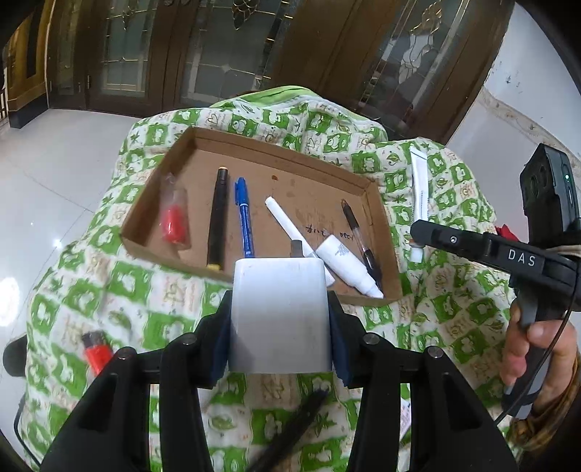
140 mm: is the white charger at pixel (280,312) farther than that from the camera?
No.
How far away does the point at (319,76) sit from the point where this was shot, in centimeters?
84.8 cm.
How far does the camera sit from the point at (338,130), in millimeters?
331 mm.
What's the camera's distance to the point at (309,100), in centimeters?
30.8 cm.
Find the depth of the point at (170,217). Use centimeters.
20.2 cm.
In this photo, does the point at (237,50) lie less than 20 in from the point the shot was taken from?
No.
